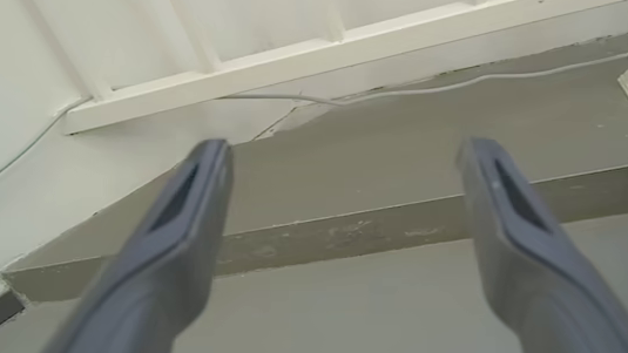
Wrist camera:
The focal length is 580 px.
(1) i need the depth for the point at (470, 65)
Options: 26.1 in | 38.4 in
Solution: 38.4 in
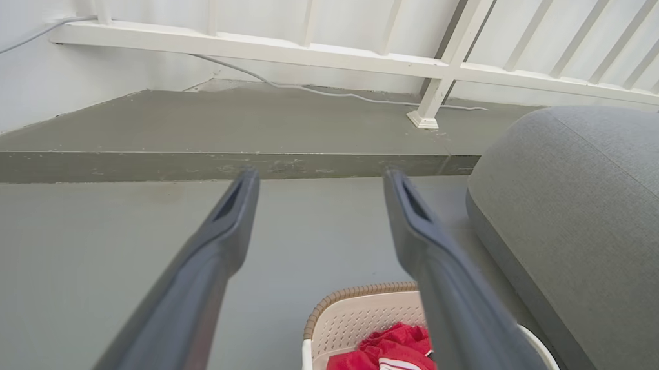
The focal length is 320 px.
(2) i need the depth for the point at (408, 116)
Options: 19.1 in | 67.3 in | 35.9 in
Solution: 35.9 in
